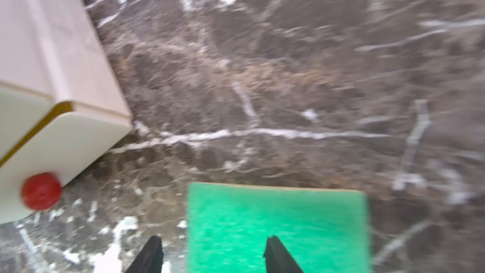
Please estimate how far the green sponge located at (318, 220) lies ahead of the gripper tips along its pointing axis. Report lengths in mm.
41 mm.
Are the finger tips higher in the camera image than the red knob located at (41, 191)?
Nope.
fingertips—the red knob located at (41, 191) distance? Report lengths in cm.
17 cm.
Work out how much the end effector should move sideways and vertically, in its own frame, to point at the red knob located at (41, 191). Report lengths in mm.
Left by 150 mm and down by 42 mm.
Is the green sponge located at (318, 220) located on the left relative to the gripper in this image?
Nope.
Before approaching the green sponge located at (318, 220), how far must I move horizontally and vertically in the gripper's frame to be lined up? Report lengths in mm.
Right by 72 mm and down by 30 mm.
